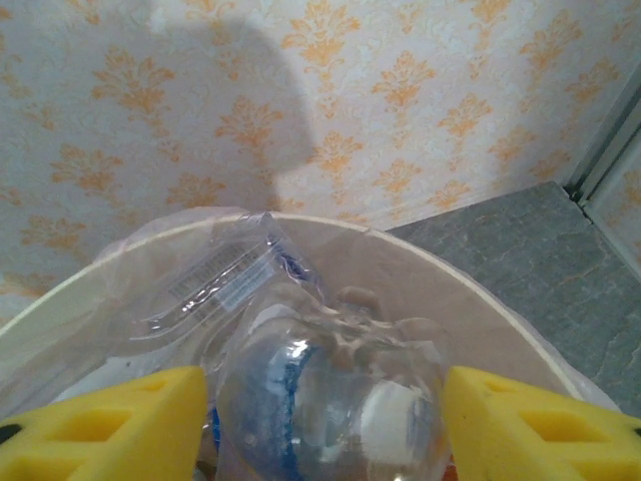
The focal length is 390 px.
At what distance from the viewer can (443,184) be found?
0.49 m

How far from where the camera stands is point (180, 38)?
10.56 inches

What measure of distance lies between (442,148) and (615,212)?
288mm

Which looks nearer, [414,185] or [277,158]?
[277,158]

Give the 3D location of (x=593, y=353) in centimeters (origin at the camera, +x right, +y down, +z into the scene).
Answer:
(28.6, 12.3, 41.3)

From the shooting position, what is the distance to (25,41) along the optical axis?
245mm

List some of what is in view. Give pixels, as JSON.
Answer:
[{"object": "clear bottle", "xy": [341, 371]}]

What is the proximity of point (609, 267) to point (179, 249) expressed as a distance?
0.50 metres

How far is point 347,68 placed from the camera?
0.32m

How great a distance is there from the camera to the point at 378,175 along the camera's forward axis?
0.44m

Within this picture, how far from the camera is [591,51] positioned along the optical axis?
14.84 inches

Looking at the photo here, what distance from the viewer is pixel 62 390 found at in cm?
19.0

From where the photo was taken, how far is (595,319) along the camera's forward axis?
433 mm

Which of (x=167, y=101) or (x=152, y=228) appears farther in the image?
(x=167, y=101)

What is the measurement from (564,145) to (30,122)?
558mm

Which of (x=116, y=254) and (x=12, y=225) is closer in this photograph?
(x=116, y=254)

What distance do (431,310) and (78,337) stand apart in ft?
0.55

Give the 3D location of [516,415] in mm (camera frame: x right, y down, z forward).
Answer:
(34, 31, 68)
